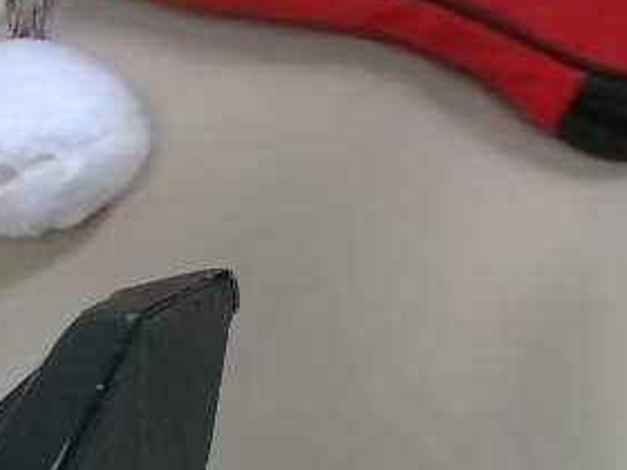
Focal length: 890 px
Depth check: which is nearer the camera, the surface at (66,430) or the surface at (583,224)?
The surface at (66,430)

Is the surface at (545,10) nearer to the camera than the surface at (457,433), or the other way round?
The surface at (457,433)

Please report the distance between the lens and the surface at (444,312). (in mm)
202 millimetres

